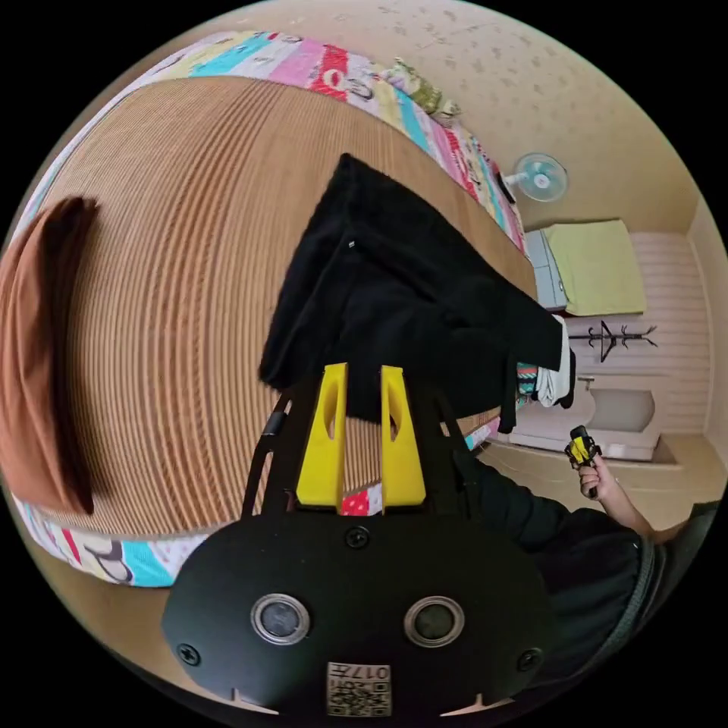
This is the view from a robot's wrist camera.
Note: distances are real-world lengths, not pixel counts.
How far from the point at (318, 310) is the point at (258, 417)? Approximately 0.151m
Distance of the point at (258, 417) from camera < 0.17m? (yes/no) No
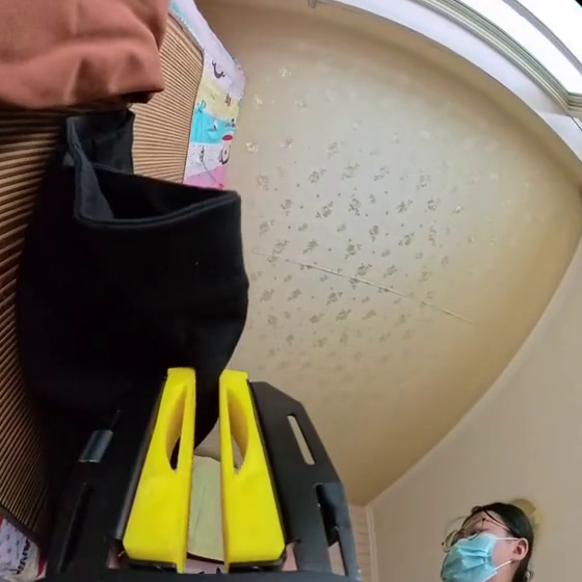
How far from the point at (371, 287) is the point at (331, 183)? Approximately 0.643m
Distance of the point at (427, 230) from camera < 3m? (yes/no) Yes
